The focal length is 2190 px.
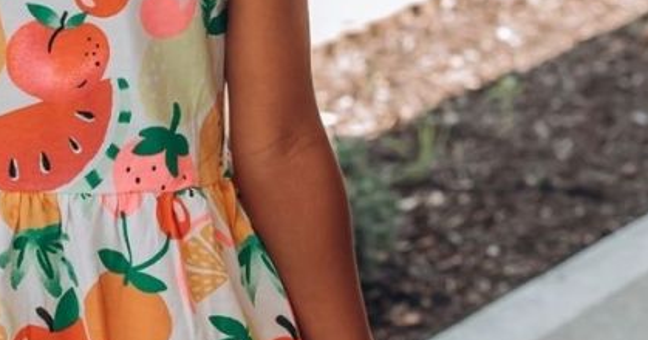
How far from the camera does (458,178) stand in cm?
508

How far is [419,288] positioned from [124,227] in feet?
8.73

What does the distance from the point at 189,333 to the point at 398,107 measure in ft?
12.4

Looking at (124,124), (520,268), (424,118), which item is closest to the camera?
(124,124)

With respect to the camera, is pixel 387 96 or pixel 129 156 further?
pixel 387 96

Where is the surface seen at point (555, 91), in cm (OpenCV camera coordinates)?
(60, -20, 574)

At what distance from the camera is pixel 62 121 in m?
1.79

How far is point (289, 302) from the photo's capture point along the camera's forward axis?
1868 mm

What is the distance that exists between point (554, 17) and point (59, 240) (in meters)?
4.68

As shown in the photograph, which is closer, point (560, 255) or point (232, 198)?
point (232, 198)

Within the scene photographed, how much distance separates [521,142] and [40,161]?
3634 millimetres

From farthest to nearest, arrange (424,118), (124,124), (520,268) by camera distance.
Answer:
(424,118), (520,268), (124,124)

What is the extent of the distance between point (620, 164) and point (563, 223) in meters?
0.43

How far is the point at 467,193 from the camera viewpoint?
16.4 feet

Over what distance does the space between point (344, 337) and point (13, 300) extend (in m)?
0.29

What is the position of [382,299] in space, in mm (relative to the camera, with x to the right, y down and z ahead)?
(116, 255, 4342)

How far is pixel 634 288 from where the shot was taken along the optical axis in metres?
4.40

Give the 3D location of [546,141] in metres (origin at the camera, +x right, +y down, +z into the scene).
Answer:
(0.54, -0.07, 5.38)

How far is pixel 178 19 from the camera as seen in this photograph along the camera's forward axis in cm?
178

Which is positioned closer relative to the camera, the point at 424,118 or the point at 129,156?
the point at 129,156

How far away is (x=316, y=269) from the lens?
72.6 inches

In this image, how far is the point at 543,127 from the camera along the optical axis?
5.47 metres

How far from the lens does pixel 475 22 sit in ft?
20.4
